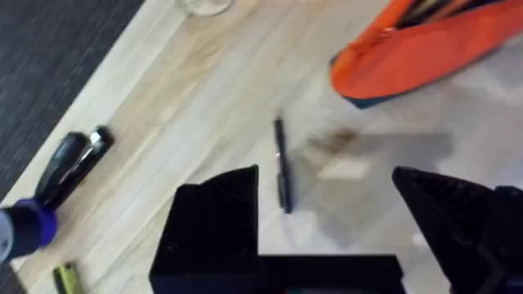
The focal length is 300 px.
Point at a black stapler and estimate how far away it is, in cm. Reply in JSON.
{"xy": [74, 164], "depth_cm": 49.9}
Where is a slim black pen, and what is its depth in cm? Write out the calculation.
Position in the image: (282, 164)
Opposite edges: (279, 116), (287, 213)
Size in the image = sqrt((287 - 279)**2 + (213 - 116)**2) = 97 px
True size ~ 13.3 cm
Depth = focal length * true size / size in the image = 300 * 13.3 / 97 = 41.1 cm
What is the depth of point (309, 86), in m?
0.405
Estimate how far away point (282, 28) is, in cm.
42.2
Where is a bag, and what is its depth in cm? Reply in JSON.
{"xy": [425, 49], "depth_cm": 29.2}
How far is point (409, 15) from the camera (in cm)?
29.9
